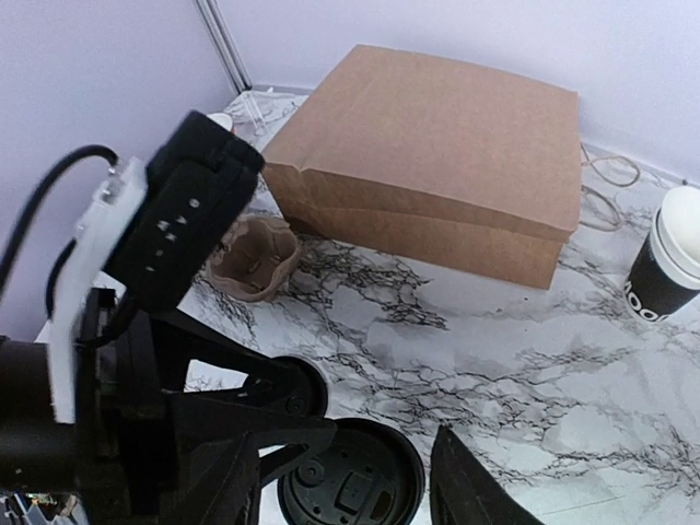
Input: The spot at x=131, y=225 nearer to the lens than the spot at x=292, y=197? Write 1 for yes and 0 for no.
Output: 1
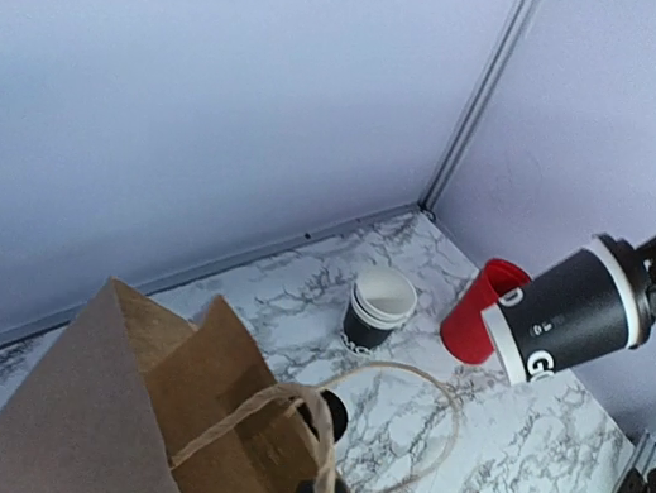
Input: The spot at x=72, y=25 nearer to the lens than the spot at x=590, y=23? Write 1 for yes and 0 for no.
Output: 1
